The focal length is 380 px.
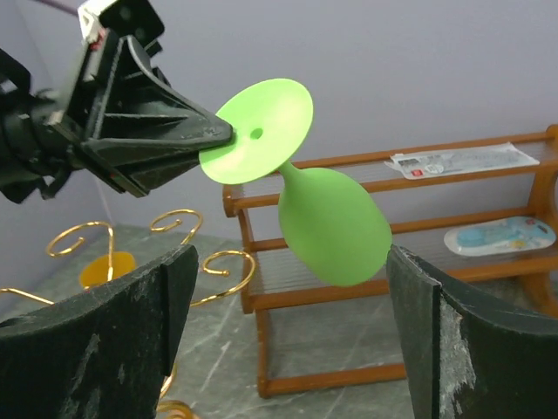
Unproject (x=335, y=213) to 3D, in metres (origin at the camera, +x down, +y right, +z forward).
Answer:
(0.003, 0.041, 0.271)

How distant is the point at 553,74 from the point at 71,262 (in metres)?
1.041

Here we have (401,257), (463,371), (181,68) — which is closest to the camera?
(463,371)

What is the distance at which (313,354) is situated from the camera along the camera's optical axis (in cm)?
61.5

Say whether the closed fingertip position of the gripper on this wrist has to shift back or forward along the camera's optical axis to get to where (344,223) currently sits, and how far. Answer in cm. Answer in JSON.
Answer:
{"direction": "forward", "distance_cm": 12.7}

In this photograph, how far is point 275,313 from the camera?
70.1 cm

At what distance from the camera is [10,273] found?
84.2 centimetres

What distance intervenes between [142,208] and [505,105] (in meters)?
0.849

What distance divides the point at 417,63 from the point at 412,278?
1.797ft

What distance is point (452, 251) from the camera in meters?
0.546

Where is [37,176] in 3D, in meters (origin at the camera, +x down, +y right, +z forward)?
(-0.024, -0.176, 0.287)

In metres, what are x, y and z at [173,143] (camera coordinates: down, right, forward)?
(-0.039, -0.061, 0.227)

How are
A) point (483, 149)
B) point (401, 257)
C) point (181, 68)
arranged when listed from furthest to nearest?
point (181, 68) → point (483, 149) → point (401, 257)

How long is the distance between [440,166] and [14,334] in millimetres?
494

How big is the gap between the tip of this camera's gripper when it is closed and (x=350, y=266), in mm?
163

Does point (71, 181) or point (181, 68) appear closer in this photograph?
point (181, 68)

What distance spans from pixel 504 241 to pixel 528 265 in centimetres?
5.5

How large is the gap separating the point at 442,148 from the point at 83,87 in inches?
18.06

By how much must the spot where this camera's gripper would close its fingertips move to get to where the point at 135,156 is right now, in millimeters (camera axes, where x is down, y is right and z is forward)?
(-50, -91, 84)

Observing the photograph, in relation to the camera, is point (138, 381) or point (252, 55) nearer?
point (138, 381)

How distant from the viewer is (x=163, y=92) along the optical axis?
10.04 inches

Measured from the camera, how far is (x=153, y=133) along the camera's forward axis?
23.9 centimetres

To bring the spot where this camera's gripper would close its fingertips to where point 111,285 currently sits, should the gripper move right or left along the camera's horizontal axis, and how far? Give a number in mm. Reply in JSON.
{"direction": "left", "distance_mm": 50}

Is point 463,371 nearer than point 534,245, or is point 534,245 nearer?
point 463,371

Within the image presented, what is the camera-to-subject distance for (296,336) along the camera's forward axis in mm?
652

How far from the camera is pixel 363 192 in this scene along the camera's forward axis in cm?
28.9

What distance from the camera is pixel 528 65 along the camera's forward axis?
0.509 meters
